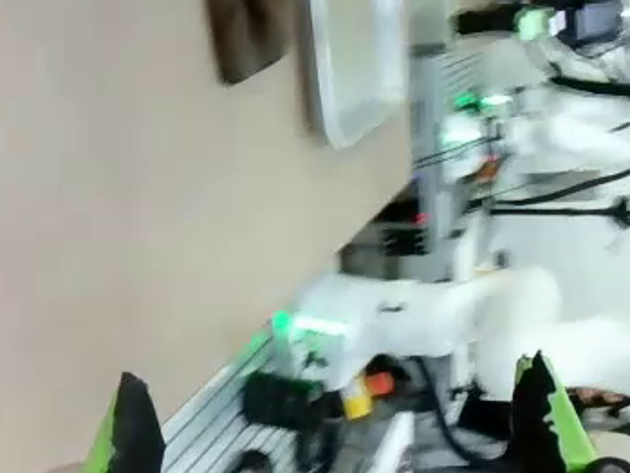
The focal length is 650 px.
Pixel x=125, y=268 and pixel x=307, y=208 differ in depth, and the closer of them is pixel x=125, y=268.
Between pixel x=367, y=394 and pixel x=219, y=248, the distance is 702 millimeters.
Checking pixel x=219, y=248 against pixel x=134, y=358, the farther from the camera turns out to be pixel x=219, y=248.
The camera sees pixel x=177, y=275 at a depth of 485 millimeters.
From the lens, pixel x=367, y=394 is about 1160 millimeters away.
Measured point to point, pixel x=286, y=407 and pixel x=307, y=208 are 335 millimeters apart.
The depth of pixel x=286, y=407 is 898 millimeters.
